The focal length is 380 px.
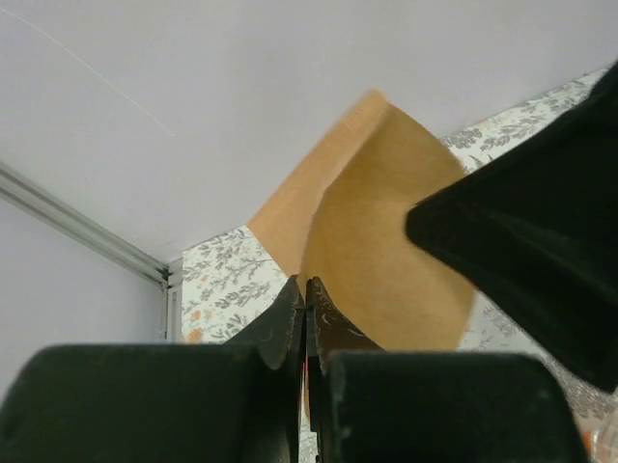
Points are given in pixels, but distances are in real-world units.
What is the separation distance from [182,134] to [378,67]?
287mm

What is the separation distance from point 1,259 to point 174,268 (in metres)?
0.30

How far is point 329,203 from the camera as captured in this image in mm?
140

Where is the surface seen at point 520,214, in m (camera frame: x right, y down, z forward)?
(0.056, -0.005, 0.100)

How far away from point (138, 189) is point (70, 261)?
0.511 ft

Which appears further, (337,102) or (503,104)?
(503,104)

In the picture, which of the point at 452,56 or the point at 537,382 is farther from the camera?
the point at 452,56

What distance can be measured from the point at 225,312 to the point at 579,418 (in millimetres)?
491

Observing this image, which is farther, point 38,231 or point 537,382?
point 38,231

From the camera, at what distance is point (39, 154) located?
512mm

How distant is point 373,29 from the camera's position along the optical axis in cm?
46.6

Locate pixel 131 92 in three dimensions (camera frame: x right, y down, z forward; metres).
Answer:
(-0.224, -0.180, 0.468)

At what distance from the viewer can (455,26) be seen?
19.03 inches

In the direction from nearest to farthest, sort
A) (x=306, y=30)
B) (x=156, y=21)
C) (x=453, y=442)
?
(x=453, y=442) → (x=156, y=21) → (x=306, y=30)

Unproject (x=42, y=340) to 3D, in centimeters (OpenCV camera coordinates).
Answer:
(-35.9, 14.1, 49.8)

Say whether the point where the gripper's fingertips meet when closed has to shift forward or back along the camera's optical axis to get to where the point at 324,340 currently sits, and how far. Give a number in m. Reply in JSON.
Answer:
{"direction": "back", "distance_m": 0.067}

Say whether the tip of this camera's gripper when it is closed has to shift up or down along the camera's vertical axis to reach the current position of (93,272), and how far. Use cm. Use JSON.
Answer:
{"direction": "down", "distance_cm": 4.3}

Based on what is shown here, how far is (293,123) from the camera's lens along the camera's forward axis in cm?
55.5

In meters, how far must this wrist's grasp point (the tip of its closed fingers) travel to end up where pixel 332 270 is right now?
0.01

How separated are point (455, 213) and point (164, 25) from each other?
430 mm

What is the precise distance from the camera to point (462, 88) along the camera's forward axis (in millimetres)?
564

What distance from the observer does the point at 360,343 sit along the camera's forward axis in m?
0.08

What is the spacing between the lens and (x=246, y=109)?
52.0cm

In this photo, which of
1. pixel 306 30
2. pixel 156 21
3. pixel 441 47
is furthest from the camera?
pixel 441 47

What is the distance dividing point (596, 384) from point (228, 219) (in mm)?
654

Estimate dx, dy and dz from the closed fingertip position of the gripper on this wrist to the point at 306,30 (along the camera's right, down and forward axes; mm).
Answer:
(-3, -266, 301)

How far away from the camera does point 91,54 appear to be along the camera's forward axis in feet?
1.39
